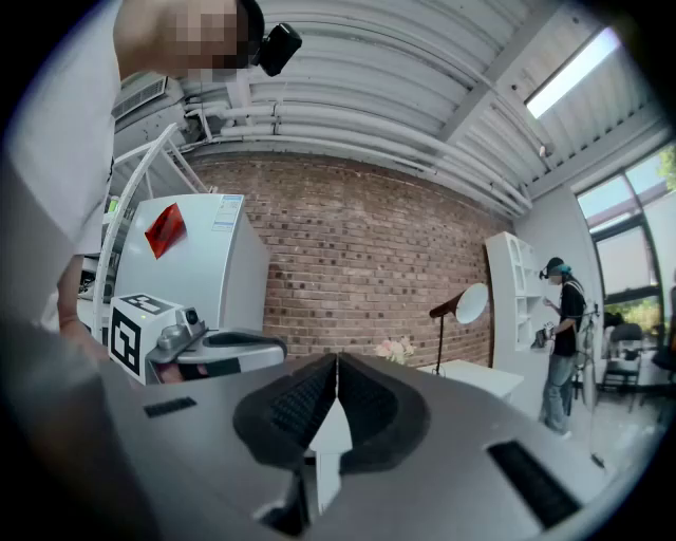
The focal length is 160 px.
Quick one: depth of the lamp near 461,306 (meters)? 0.460 meters
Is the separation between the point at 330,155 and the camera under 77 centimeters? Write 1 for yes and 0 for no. 0
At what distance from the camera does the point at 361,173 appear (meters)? 1.333 meters
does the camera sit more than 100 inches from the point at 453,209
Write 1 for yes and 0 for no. 0
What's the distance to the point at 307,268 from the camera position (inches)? 41.5 inches
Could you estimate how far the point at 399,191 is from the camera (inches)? 53.9 inches
